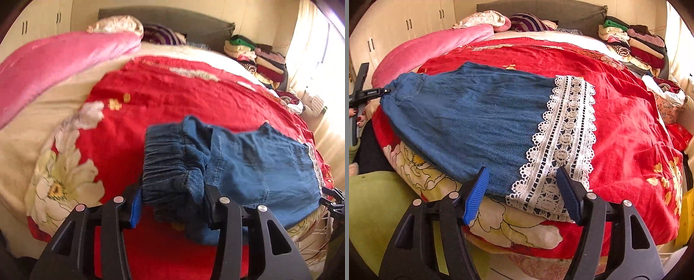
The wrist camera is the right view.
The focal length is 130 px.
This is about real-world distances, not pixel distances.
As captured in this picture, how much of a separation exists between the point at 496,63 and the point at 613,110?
312mm

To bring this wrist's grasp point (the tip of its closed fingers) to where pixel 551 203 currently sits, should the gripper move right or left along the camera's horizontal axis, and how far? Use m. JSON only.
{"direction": "right", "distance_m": 0.023}

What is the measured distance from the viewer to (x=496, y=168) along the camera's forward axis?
12.3cm

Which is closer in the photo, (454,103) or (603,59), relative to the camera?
(454,103)

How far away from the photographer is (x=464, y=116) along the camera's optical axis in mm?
171

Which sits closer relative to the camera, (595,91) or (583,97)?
(583,97)

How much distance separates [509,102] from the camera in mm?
185

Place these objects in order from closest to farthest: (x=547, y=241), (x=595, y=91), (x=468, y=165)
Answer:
1. (x=547, y=241)
2. (x=468, y=165)
3. (x=595, y=91)

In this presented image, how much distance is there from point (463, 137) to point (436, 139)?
4.3 cm

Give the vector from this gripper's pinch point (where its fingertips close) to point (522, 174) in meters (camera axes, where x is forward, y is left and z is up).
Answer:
(-0.013, 0.000, 0.002)

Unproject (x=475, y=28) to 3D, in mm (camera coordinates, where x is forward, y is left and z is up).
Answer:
(747, 369, 864)

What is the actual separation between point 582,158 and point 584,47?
2.468 ft

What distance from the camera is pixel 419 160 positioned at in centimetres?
14.6

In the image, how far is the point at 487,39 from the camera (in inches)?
34.35

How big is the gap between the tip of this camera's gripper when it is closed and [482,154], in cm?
4.6

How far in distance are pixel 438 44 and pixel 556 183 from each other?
1.01 m

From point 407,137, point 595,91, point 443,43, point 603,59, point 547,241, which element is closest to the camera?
point 547,241

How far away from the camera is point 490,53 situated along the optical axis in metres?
0.40

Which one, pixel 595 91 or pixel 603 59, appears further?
pixel 603 59

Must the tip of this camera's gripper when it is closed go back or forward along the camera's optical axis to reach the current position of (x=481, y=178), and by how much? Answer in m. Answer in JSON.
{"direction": "back", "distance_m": 0.033}

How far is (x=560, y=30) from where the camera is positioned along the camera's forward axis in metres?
1.35

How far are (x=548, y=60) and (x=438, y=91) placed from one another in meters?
0.30

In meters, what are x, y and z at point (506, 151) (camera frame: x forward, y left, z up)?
(0.134, 0.015, -0.015)

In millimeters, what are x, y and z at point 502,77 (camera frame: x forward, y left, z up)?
(223, 35, 109)

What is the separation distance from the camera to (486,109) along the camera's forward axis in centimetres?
18.0

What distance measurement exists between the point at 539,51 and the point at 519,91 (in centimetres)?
30.3

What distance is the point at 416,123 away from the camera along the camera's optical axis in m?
0.18
